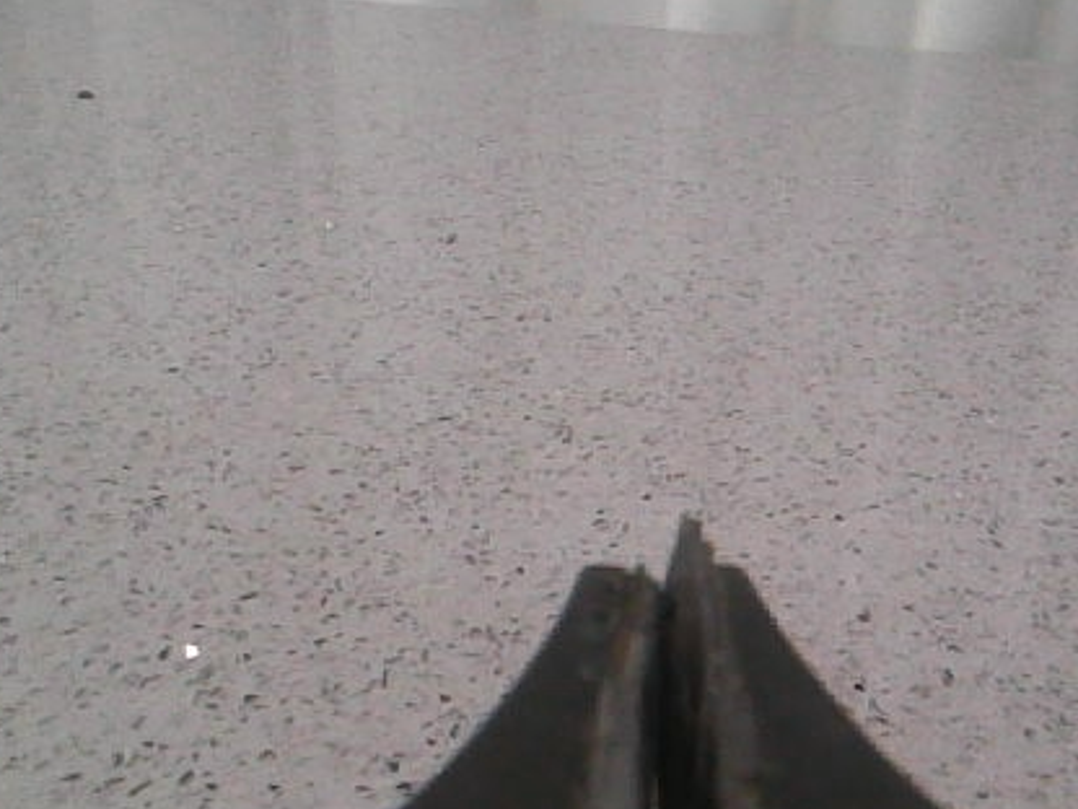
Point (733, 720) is 86 millimeters above the countertop.
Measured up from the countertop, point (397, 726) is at 0 millimeters.
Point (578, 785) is 89 millimeters above the countertop.
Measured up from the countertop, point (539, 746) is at 87 millimeters.
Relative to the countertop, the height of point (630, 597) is 79 millimeters.
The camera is 148 millimeters above the countertop.
